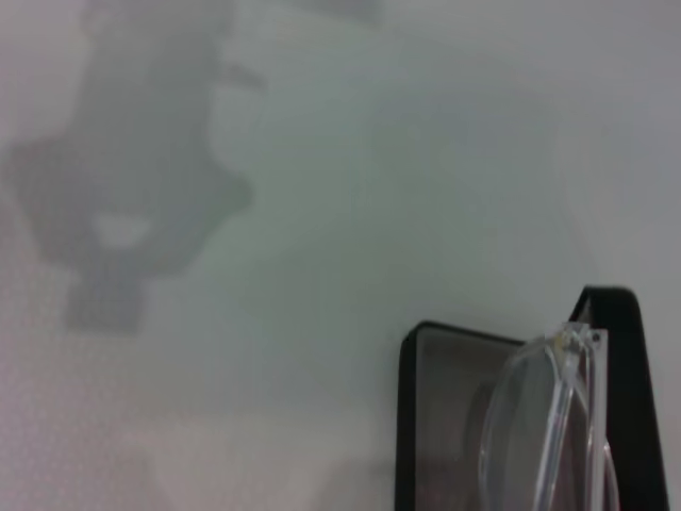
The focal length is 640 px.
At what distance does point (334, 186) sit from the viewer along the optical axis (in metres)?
0.303

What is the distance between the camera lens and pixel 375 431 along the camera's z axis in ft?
0.845

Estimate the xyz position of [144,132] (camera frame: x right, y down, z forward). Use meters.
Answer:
(-0.088, -0.054, 0.281)

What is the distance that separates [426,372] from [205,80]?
0.553 feet

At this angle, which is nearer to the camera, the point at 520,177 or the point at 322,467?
the point at 322,467

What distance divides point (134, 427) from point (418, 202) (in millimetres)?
165

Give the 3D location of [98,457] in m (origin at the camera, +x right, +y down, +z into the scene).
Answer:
(-0.084, 0.068, 0.220)

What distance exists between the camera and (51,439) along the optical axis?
8.58 inches

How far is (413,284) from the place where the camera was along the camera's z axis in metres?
0.294

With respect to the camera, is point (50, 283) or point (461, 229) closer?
point (50, 283)

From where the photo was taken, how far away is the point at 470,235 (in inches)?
12.50

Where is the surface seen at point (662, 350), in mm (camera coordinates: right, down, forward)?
(157, 47, 326)

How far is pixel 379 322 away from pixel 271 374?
0.177 feet

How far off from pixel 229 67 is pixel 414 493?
21.0cm

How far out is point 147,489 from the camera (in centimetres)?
22.1

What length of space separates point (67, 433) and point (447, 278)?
0.560ft

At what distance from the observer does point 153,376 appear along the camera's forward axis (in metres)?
0.238

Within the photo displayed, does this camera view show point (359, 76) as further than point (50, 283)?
Yes

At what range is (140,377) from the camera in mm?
236

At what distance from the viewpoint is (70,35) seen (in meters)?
0.289

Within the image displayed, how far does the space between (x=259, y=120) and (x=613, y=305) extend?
17.6cm
